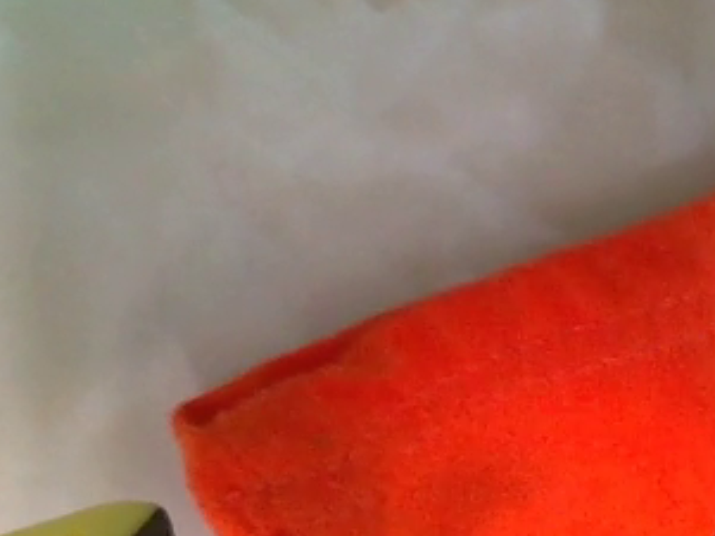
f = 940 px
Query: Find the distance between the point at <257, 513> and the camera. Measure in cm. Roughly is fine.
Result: 12
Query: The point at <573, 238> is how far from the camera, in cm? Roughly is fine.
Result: 14
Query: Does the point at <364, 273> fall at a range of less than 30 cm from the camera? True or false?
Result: true
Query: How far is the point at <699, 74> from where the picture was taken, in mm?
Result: 139
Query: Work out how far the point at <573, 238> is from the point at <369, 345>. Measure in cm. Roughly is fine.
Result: 4
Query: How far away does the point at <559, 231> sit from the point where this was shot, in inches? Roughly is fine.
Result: 5
